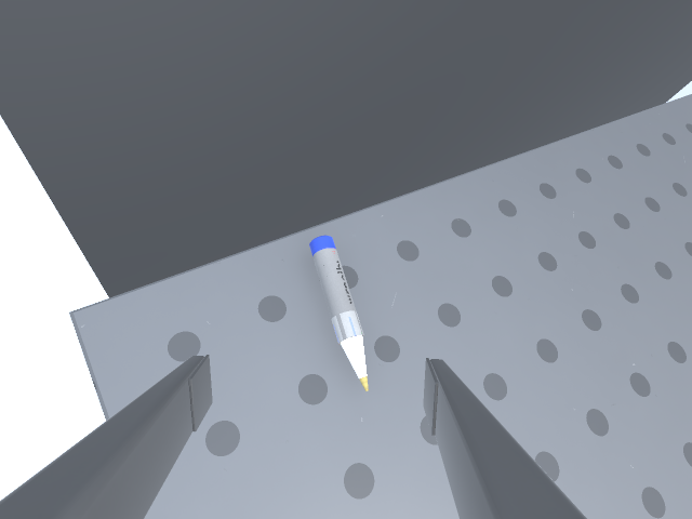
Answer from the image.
[request] Give me the direct distance from the marker @ (340, 304) to point (608, 18).
[reply] 75 centimeters.
[request] For this image, determine the depth of the marker @ (340, 304).
[reply] 24 centimeters.
[request] For point (608, 18) and point (240, 331), whose distance to the camera is larger?
[reply] Point (608, 18).
[request] Answer this for the image: point (267, 461) closer to the camera than point (377, 53)? Yes or no?
[reply] Yes.
[request] Which is the more distant of point (625, 480) and point (102, 370)?
[reply] Point (625, 480).
[request] Point (625, 480) from point (102, 370), distance?
[reply] 31 centimeters.
[request] What is the direct line distance between point (210, 466) and point (267, 461)?
[reply] 3 centimeters.
[request] What depth would a depth sensor at the camera report for point (210, 466)?
[reply] 20 centimeters.
